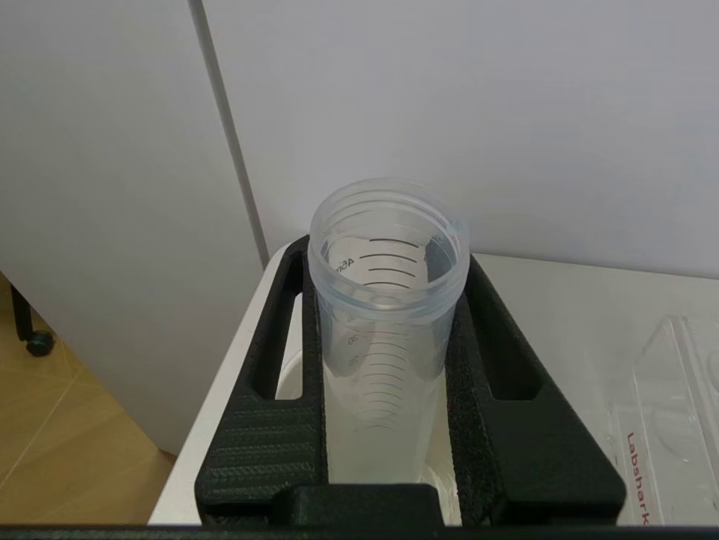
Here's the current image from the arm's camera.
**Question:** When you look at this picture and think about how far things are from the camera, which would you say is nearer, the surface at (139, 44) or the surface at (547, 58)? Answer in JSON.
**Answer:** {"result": "surface at (547, 58)"}

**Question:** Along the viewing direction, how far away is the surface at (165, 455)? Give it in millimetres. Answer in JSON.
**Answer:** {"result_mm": 1018}

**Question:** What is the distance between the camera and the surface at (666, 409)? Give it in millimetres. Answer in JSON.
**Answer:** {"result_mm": 189}

